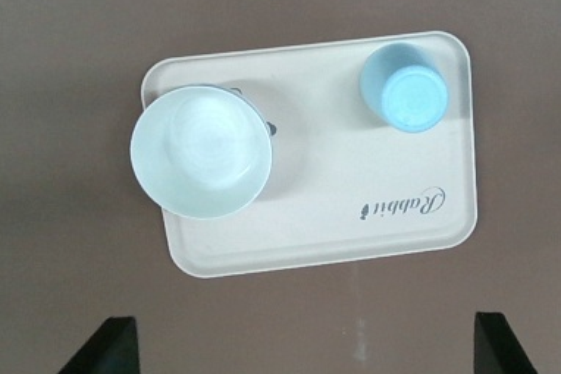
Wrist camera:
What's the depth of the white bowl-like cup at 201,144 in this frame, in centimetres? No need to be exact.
52 cm
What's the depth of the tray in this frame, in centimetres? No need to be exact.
56 cm
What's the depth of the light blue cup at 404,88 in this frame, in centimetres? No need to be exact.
46 cm
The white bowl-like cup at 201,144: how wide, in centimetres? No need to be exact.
12 cm
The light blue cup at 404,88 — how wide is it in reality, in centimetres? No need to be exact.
6 cm
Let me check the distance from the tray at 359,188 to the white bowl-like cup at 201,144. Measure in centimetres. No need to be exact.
16 cm
